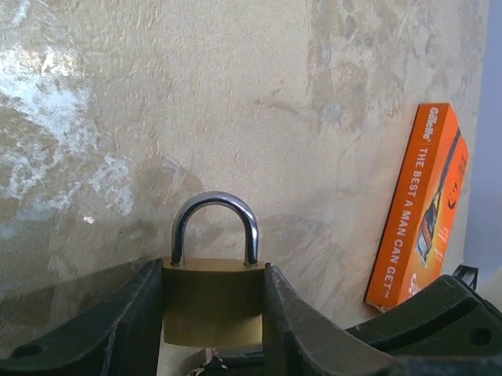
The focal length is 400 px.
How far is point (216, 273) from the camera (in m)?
0.135
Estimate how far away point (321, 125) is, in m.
0.229
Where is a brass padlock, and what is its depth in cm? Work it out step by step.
Position in the image: (213, 295)
Endpoints: (214, 192), (214, 346)
Apparent size = 346 - 192 = 154 px
Actual size ≈ 5.5 cm
Distance from the camera = focal length * actual size / apparent size = 400 * 5.5 / 154 = 14.3 cm
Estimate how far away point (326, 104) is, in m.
0.230
